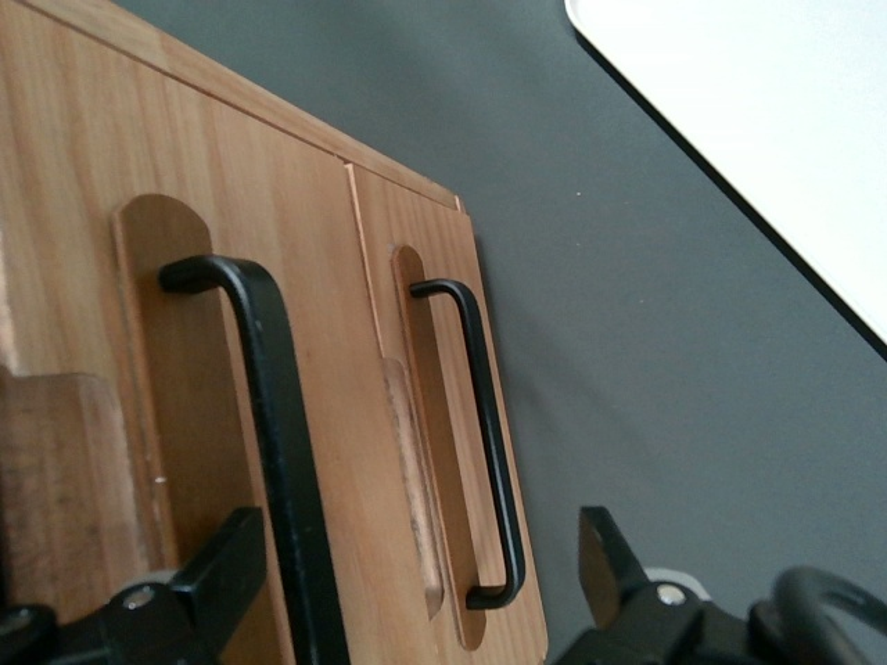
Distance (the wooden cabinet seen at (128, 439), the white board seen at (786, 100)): 14.8 in
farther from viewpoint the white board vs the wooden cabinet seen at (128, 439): The white board
